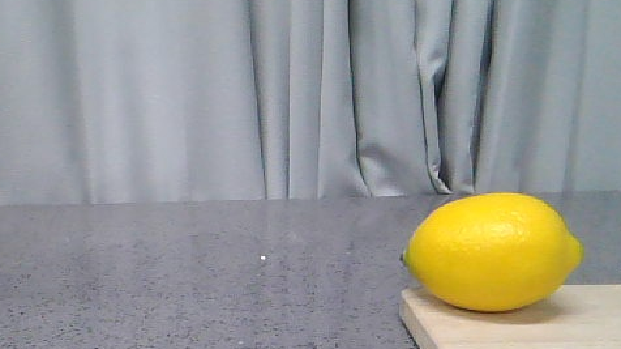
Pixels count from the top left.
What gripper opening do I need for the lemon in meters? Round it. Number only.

0.07

